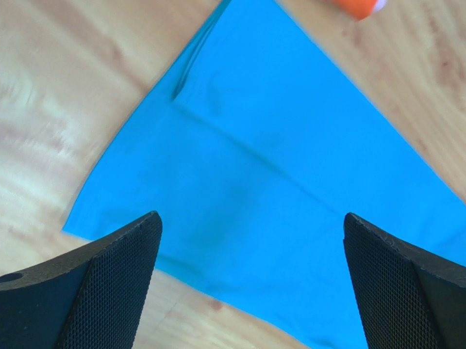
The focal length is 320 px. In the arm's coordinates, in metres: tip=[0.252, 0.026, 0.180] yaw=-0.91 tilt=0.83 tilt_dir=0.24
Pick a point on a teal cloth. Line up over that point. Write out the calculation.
Teal cloth: pixel (254, 150)
Spot straight below the gripper: (180, 173)
Error right in the image: about 0.079 m
Error up in the image: about 0.021 m
Image right, in the arm's axes = (cos(yaw), sin(yaw)) = (cos(-0.91), sin(-0.91)) = (0.614, -0.790)
Image up, in the arm's axes = (-sin(yaw), cos(yaw)) = (0.790, 0.614)
Move = error right * image right + error up * image up = 0.079 * (0.614, -0.790) + 0.021 * (0.790, 0.614) = (0.065, -0.050) m
Target = tip + move = (0.252, 0.026) + (0.065, -0.050) = (0.317, -0.024) m
Length of the move = sqrt(0.065^2 + (-0.050)^2) = 0.082 m
Lined up before the move (within 0.02 m)? 0.082 >= 0.02, so no
